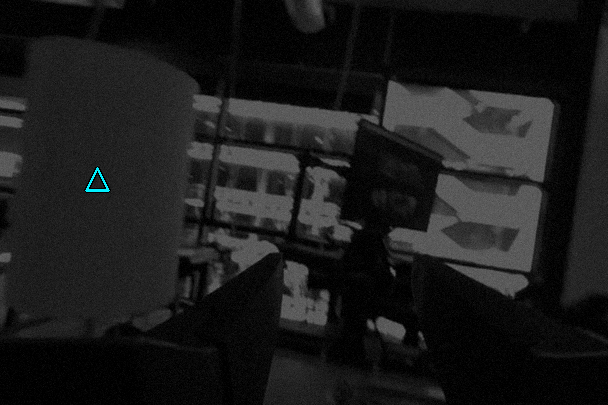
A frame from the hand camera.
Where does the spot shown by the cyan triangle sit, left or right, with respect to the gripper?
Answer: left
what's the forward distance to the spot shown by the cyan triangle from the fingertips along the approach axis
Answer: 21.9 centimeters
